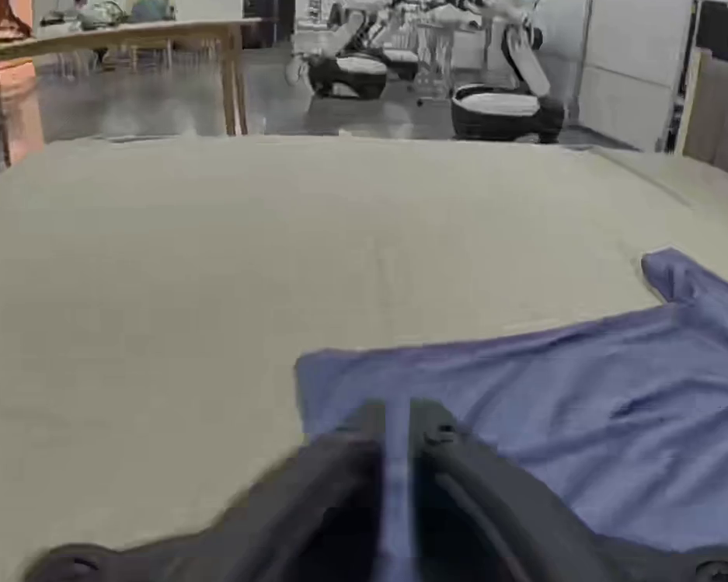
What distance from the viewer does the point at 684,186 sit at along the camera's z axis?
2.960 feet

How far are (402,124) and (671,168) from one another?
2.258 meters

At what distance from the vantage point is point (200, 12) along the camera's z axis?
156.7 cm

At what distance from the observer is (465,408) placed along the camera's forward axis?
0.370 meters

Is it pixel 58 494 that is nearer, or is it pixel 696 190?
pixel 58 494

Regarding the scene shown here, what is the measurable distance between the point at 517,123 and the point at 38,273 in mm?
2518

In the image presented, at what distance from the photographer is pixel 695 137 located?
3.590 ft

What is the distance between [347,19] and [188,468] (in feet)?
12.594

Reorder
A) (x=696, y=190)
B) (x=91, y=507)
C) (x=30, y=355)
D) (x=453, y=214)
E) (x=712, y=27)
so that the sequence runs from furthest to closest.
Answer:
1. (x=712, y=27)
2. (x=696, y=190)
3. (x=453, y=214)
4. (x=30, y=355)
5. (x=91, y=507)

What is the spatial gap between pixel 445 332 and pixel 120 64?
6.859 metres

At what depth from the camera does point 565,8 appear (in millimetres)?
2969

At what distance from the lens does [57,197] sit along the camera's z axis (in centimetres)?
72.1

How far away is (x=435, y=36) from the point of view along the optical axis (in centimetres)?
388.6

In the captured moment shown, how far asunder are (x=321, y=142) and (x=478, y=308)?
2.334 ft

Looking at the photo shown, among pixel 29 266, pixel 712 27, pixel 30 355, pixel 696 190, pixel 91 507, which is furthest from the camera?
pixel 712 27

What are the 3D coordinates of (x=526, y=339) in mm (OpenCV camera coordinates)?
(168, 54, 441)

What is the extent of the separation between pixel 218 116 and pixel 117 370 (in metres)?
3.232

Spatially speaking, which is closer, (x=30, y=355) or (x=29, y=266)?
(x=30, y=355)

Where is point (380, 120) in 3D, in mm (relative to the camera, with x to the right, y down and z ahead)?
(112, -1255, 3079)

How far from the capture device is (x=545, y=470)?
0.318 meters

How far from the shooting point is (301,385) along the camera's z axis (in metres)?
0.400

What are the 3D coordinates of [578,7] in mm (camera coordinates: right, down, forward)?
(1765, -2281, 2804)

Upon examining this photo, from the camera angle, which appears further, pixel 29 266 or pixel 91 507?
pixel 29 266
